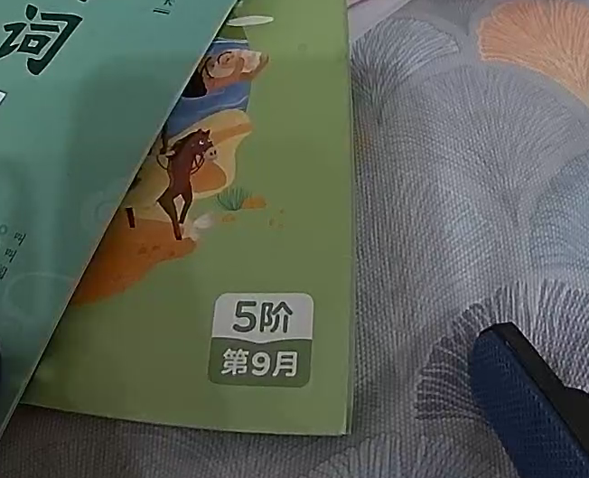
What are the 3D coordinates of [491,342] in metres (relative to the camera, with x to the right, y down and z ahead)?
(0.038, 0.021, 0.102)

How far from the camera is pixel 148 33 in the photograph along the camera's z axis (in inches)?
5.54

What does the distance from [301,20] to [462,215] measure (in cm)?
6.9

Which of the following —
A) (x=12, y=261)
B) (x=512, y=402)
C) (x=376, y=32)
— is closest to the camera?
(x=512, y=402)

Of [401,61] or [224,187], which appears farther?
[401,61]

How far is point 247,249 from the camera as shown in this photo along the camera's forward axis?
0.384 feet

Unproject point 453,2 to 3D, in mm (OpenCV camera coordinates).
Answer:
(55, -77, 168)

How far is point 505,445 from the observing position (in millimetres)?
96

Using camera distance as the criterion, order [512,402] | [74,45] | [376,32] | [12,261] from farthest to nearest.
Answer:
[376,32] > [74,45] > [12,261] > [512,402]

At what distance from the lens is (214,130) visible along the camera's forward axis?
0.13 m

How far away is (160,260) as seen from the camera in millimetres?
118

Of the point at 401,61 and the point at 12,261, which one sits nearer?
the point at 12,261

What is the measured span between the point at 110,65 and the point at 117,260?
55mm

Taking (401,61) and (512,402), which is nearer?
(512,402)

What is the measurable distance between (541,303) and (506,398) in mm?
31

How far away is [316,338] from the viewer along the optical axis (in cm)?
10.9

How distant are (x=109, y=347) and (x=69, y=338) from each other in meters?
0.01

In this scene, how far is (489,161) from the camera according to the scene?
137 millimetres

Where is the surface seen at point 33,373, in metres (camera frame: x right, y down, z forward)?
(-0.056, 0.031, 0.110)

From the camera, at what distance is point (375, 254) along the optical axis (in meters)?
0.13

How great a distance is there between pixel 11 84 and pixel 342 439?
12.4cm

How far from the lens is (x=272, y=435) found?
112 mm

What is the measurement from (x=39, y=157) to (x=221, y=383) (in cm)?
7.1
